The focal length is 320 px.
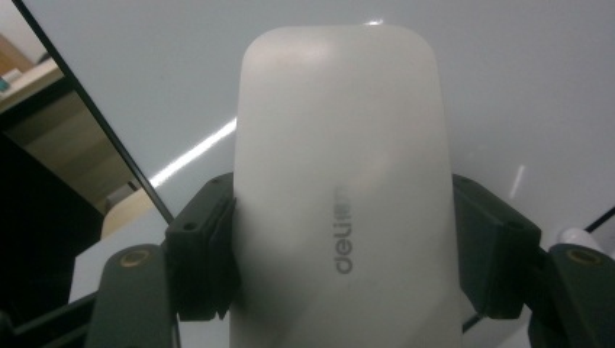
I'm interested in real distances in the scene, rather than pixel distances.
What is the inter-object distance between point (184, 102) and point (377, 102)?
79 mm

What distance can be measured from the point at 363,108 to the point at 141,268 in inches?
2.73

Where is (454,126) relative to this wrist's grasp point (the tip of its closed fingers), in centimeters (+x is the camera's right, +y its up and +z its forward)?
(5.4, 2.8, 2.2)

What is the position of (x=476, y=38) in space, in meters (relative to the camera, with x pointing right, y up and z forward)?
(0.074, 0.060, 0.137)

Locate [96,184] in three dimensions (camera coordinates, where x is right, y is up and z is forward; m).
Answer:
(-0.947, -0.047, 1.401)

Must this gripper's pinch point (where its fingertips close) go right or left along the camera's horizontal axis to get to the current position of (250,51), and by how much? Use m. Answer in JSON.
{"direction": "left", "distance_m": 0.028}

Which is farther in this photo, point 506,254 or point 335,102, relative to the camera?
point 335,102

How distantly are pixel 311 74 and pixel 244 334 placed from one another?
75 mm

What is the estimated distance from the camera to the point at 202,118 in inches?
5.02

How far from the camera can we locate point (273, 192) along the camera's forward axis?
8.8 cm

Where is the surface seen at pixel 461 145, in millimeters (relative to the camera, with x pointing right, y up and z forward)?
(66, 12, 135)

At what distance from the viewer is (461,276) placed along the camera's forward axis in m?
0.08

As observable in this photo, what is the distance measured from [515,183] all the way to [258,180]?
0.376ft

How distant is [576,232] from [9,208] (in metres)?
1.32

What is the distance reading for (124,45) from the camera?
0.414 ft

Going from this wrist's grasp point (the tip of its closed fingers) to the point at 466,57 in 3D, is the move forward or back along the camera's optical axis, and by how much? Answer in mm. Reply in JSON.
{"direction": "forward", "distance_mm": 23}

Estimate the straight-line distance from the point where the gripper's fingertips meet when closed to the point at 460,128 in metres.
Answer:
0.07

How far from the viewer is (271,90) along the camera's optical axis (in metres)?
0.09

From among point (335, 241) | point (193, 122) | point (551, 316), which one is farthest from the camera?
point (193, 122)

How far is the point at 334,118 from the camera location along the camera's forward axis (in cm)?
9.2

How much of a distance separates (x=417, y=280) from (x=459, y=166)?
0.230ft

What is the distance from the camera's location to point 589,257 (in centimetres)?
6.4

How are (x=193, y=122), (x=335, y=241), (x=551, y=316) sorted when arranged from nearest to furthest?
(x=551, y=316) → (x=335, y=241) → (x=193, y=122)

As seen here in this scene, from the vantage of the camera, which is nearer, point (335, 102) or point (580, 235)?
point (335, 102)

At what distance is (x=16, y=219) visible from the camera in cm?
98.4

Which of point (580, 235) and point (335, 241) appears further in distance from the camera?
point (580, 235)

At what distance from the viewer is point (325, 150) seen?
0.294ft
